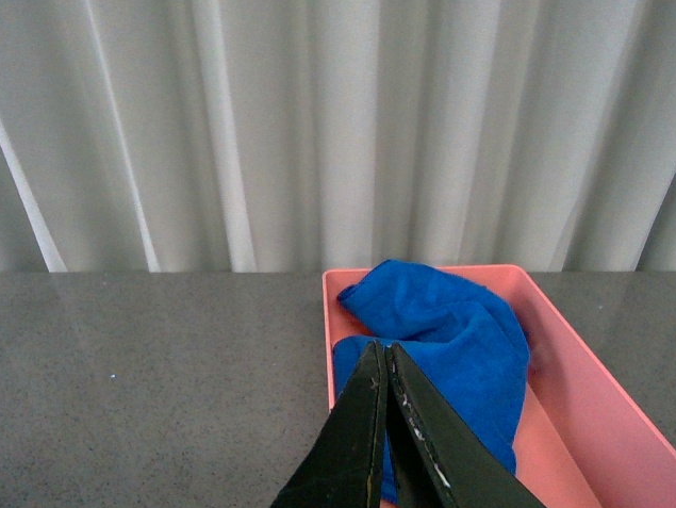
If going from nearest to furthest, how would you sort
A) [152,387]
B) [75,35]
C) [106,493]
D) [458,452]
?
[458,452] < [106,493] < [152,387] < [75,35]

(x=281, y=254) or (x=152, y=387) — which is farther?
(x=281, y=254)

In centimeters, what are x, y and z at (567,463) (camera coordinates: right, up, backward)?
(21.8, -19.9, -39.4)

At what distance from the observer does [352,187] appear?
24.71 inches

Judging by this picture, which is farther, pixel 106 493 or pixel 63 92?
pixel 63 92

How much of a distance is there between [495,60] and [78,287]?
681 millimetres

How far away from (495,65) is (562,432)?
445mm

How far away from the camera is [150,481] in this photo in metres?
0.378

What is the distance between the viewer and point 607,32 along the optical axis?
514 mm

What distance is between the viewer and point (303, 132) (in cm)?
61.9

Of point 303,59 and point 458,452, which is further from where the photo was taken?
point 303,59

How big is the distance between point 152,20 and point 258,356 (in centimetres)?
44.2

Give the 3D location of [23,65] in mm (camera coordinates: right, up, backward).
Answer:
(-408, 245, -550)

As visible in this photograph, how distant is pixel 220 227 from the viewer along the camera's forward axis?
0.693 m

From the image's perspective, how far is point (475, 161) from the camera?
0.600m

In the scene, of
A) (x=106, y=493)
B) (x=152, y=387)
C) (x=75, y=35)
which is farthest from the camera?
(x=75, y=35)

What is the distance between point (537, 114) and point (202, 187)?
0.509 meters

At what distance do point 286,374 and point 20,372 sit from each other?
31.6 centimetres

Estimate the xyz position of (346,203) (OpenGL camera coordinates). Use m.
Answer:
(0.013, 0.076, -0.643)

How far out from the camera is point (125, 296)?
62.8cm

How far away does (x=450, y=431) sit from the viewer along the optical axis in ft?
0.229

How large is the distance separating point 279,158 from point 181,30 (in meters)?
0.205

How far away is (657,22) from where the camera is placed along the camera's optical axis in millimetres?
540
